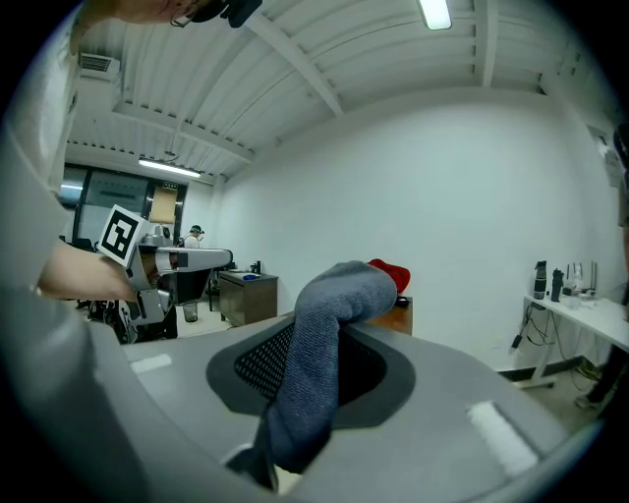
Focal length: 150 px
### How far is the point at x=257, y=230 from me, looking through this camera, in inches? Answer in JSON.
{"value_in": 85.1}

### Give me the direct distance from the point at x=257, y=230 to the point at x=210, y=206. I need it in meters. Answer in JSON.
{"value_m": 2.062}

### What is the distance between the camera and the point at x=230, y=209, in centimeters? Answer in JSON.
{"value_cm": 275.6}

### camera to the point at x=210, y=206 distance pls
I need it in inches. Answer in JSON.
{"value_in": 122.8}

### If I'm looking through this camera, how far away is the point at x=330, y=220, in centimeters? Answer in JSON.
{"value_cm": 147.0}

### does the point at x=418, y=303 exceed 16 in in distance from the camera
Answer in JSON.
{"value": true}

